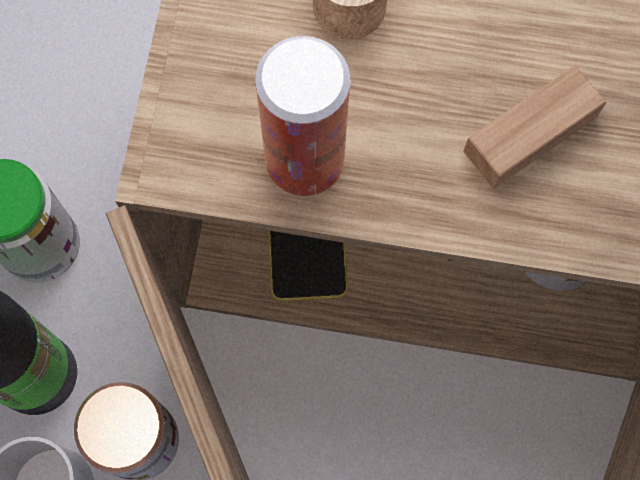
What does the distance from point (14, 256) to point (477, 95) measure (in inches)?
17.06

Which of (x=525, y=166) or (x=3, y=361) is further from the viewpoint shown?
(x=3, y=361)

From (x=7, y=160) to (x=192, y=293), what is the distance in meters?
0.212

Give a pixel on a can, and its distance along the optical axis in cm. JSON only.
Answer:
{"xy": [303, 113], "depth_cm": 59.0}

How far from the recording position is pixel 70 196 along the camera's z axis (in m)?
1.048

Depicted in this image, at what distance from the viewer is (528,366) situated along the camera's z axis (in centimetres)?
100.3

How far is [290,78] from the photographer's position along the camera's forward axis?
23.46 inches

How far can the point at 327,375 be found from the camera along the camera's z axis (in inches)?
39.37

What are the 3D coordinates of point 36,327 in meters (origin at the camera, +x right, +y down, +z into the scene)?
(-0.228, 0.070, 0.862)

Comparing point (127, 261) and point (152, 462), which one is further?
point (152, 462)

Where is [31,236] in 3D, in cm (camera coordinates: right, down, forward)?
(-24.4, -0.3, 90.7)

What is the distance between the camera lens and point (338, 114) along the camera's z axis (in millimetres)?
604

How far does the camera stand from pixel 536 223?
2.340 ft

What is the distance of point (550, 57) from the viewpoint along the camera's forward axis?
74.8 centimetres

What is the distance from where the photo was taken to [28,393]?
89.5cm

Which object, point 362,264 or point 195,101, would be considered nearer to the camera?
point 195,101

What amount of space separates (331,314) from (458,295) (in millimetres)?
121

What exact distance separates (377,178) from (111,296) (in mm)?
393
